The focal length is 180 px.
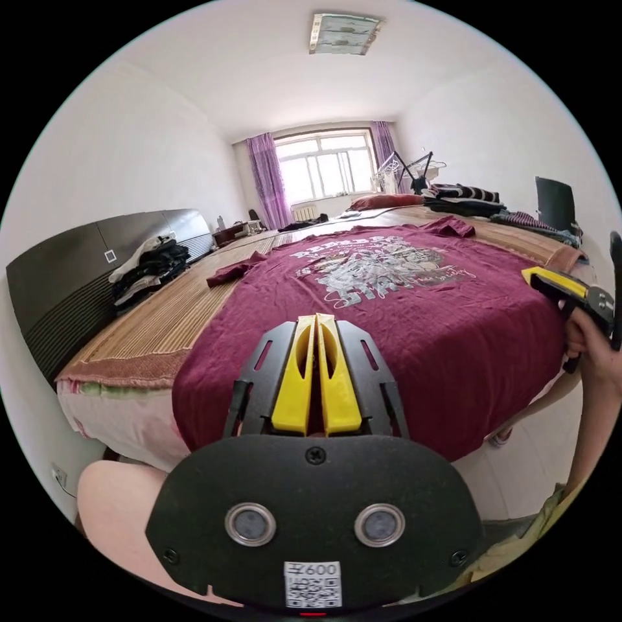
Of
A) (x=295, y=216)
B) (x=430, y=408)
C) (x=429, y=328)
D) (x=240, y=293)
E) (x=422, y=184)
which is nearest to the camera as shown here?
(x=430, y=408)

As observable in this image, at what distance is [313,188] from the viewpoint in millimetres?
3909

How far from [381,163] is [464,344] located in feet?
16.462

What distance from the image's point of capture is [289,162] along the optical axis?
3.493m

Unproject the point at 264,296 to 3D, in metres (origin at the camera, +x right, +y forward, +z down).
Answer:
(-0.096, 0.342, -0.038)

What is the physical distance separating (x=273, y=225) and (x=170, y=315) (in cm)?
443.3

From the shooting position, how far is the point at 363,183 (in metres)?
3.854

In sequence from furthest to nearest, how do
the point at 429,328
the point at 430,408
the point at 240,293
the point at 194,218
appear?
the point at 194,218, the point at 240,293, the point at 429,328, the point at 430,408

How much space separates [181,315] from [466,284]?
57.9 centimetres

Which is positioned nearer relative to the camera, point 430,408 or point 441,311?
point 430,408

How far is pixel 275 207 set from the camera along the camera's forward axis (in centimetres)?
393.6

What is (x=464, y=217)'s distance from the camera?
0.611 meters

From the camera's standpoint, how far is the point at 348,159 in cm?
349.6

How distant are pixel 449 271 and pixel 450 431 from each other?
0.945ft

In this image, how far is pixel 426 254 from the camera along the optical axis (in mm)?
380

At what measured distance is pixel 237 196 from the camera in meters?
3.391

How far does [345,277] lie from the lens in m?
0.343

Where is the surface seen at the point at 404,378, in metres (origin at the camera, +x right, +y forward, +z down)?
(0.083, 0.148, 0.057)

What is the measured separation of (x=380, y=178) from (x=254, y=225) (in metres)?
3.117

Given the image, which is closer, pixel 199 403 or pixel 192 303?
pixel 199 403

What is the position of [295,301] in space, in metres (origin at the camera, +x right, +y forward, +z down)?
(-0.032, 0.302, -0.024)

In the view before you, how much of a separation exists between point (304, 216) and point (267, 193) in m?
1.097

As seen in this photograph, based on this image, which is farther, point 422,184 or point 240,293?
point 422,184
